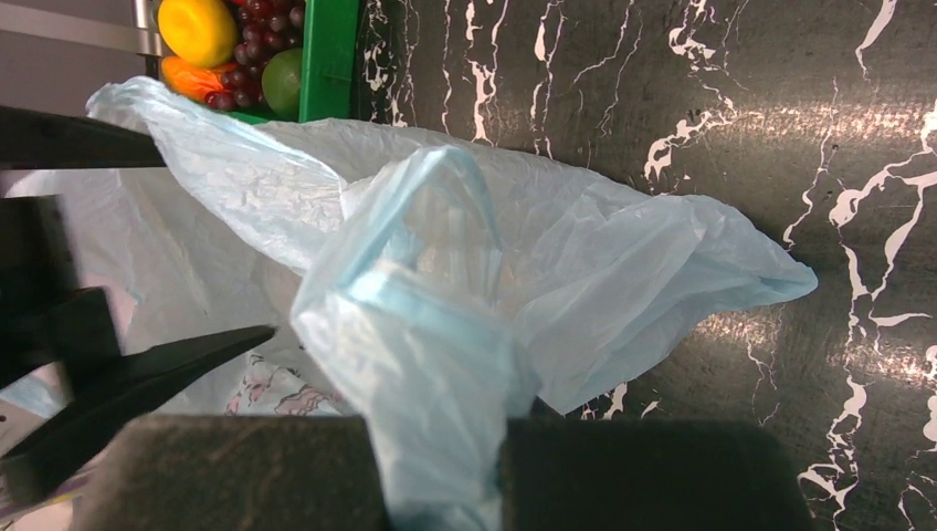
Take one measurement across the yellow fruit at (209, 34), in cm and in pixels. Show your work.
True span ≈ 7.3 cm
Edge pixels: (161, 34), (237, 34)
Apparent span = 237 - 161 = 76 px
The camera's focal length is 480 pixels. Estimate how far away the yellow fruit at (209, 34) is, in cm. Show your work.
Distance from the camera = focal length × true span / apparent span = 480 × 7.3 / 76 = 46.1 cm
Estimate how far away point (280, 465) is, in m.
0.032
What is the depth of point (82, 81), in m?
0.728
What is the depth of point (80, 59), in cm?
71.8
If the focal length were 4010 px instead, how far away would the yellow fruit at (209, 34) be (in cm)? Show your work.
Distance from the camera = focal length × true span / apparent span = 4010 × 7.3 / 76 = 385.2 cm
